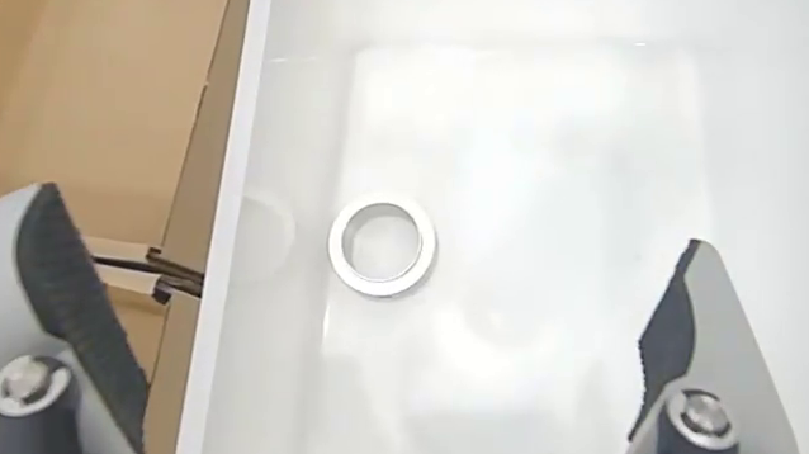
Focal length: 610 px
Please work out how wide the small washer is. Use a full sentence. The small washer is roughly 0.050 m across.
